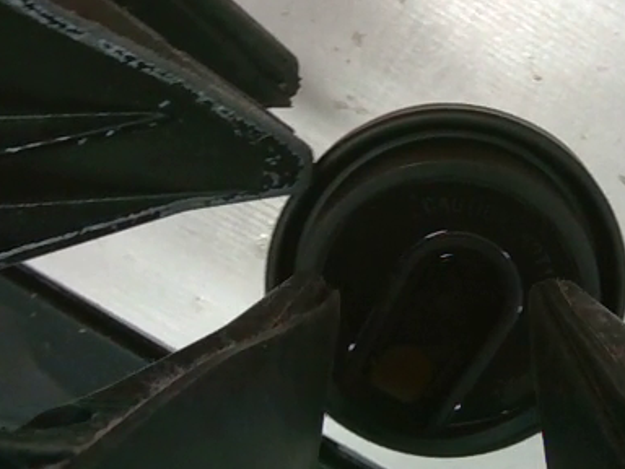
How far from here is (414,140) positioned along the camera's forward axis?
0.159m

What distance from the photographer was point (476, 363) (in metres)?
0.155

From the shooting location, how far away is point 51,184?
0.152 m

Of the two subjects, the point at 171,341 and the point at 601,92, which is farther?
the point at 171,341

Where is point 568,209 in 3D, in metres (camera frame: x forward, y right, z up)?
(0.155, 0.059, 0.006)

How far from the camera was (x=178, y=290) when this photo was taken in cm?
31.5

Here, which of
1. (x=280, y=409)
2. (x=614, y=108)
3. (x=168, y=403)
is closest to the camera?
(x=168, y=403)

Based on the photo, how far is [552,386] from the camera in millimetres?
120

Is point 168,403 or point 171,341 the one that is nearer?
point 168,403

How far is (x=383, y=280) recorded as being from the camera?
0.159 m

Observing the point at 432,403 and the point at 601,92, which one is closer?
the point at 432,403

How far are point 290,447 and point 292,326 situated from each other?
0.019 metres

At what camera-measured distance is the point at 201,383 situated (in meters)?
0.090

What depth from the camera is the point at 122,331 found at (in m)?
0.325

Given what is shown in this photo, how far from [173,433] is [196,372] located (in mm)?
20

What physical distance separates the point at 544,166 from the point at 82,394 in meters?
0.247

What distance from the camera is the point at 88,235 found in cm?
15.4

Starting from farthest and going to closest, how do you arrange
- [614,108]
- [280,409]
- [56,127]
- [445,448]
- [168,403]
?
[614,108] > [445,448] > [56,127] > [280,409] > [168,403]

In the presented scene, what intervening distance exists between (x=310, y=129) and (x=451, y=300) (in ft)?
0.485

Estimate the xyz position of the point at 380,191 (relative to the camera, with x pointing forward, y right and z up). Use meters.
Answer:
(0.155, 0.015, 0.010)

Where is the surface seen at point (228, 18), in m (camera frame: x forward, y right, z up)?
(0.166, -0.018, 0.050)

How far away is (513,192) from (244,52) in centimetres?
7.2
